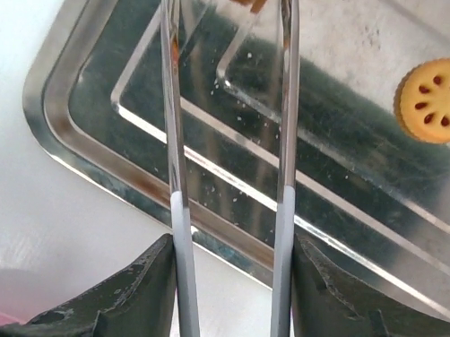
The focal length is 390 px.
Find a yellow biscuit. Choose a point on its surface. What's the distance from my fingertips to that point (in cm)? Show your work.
Where the fingertips would meet: at (233, 241), depth ≈ 14.9 cm
Yellow biscuit: at (439, 102), depth ≈ 21.0 cm
Forward = object depth − fingertip depth = 21.0 − 14.9 = 6.1 cm
Right of the fingertips ≈ 11.2 cm
Down from the fingertips ≈ -6.9 cm
Straight-line distance = √(forward² + right² + down²) = √(6.1² + 11.2² + (-6.9)²) = 14.5 cm
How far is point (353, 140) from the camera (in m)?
0.224
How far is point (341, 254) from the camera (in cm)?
23.7
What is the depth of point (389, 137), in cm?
22.4
